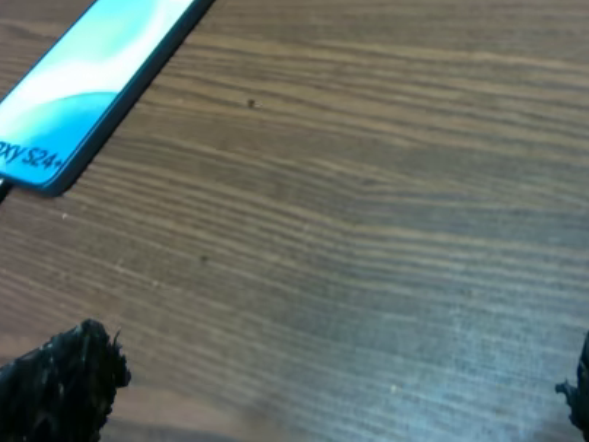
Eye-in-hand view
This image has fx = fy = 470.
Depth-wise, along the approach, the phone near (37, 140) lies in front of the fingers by 0.136 metres.
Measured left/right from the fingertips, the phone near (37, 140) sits 0.150 metres left.
